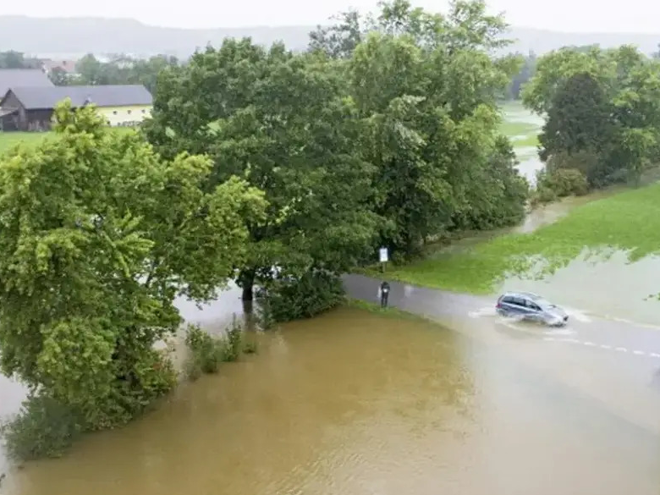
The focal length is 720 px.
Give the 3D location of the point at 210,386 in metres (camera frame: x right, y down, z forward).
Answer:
(-3.52, 4.07, 20.96)

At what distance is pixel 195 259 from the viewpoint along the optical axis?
1966 cm

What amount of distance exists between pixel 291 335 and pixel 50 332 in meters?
10.3

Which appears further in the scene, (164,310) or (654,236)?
(654,236)

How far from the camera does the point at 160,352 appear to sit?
20.4 metres

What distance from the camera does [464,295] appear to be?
2826 centimetres

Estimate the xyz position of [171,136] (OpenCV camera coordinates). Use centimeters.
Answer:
(-545, -380, 2444)

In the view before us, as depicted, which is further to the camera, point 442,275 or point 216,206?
point 442,275

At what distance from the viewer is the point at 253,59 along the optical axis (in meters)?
24.9

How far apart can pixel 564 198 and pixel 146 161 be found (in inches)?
1415

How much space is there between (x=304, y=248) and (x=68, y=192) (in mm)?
9741

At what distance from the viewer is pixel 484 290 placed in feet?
94.6

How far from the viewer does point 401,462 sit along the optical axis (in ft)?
55.8

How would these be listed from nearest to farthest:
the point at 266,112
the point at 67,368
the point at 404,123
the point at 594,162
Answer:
the point at 67,368
the point at 266,112
the point at 404,123
the point at 594,162

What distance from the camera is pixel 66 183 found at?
16.3 meters

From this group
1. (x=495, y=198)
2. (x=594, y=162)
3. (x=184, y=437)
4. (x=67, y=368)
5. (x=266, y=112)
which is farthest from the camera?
(x=594, y=162)

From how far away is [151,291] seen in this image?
62.7ft

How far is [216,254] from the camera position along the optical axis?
65.1ft

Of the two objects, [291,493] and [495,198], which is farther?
[495,198]

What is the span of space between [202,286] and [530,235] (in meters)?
22.6

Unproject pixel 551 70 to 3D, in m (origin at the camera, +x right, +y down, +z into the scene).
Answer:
(17.01, -13.61, 55.43)

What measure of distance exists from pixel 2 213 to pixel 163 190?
464 centimetres

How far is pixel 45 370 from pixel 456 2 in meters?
27.4
